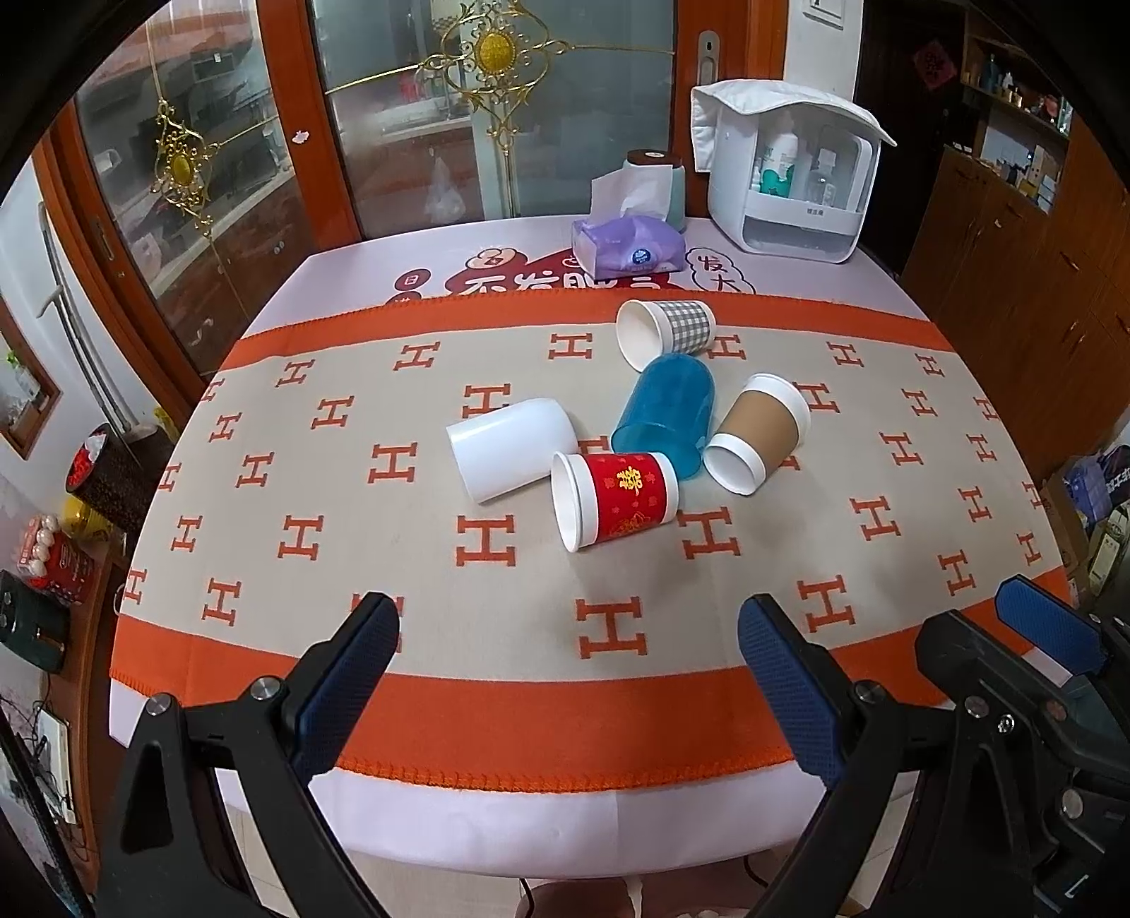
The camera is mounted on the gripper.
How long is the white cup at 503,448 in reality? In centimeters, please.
9.2 cm
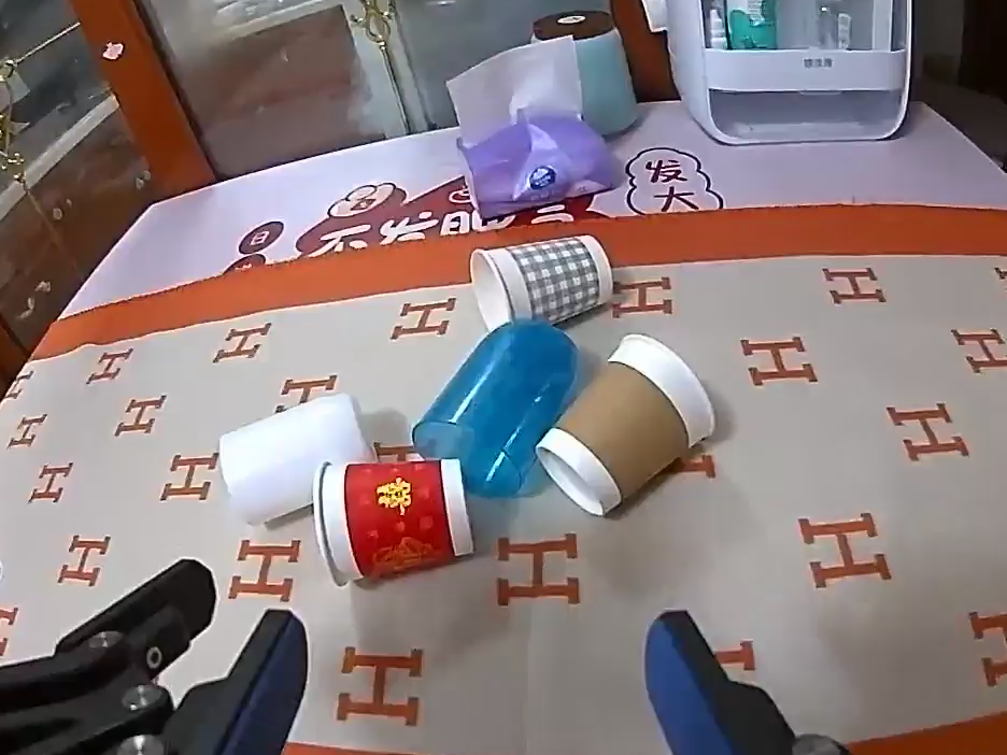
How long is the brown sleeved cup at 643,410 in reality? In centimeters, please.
10.1 cm
